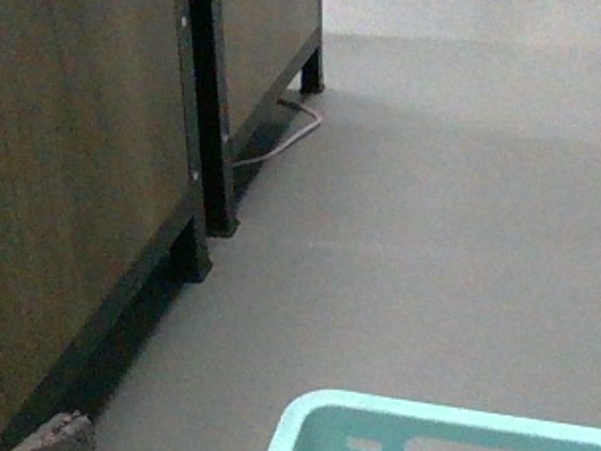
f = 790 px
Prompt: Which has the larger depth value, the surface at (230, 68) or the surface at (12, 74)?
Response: surface at (230, 68)

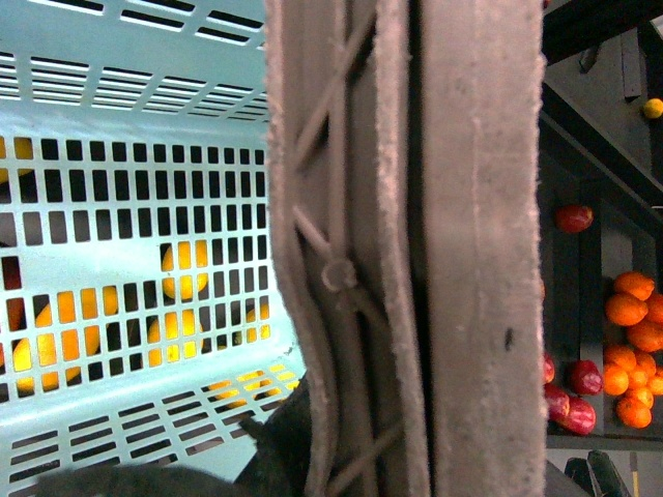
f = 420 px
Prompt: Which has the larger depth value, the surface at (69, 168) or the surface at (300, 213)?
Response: surface at (69, 168)

